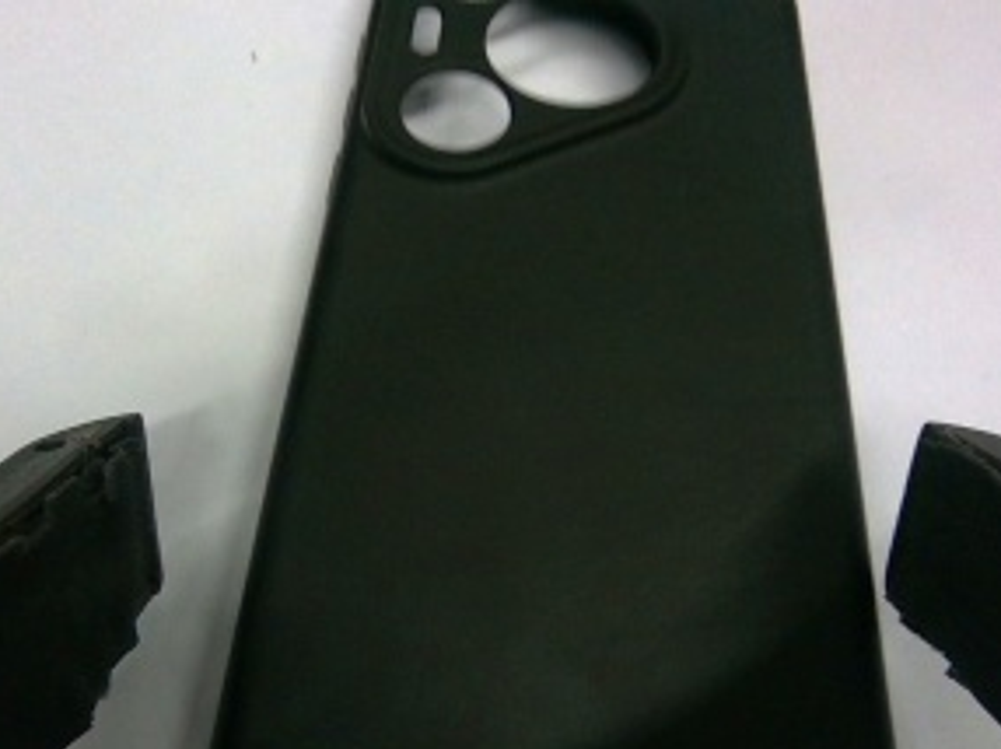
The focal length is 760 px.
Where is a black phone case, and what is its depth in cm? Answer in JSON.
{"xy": [558, 656], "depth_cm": 8.0}
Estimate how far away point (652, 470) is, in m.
0.097
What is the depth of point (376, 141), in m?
0.118
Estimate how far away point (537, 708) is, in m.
0.078
